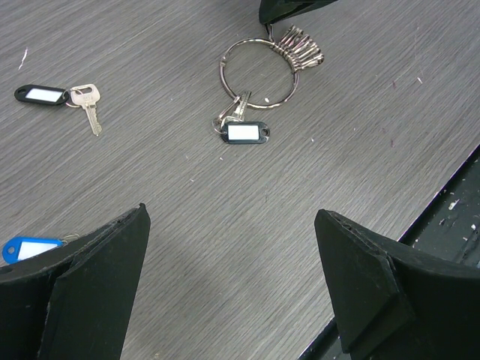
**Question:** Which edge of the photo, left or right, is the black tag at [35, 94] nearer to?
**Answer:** Left

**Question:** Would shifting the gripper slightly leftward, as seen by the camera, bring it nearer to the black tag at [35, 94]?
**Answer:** Yes

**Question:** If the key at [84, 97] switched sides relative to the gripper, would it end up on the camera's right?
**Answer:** Yes

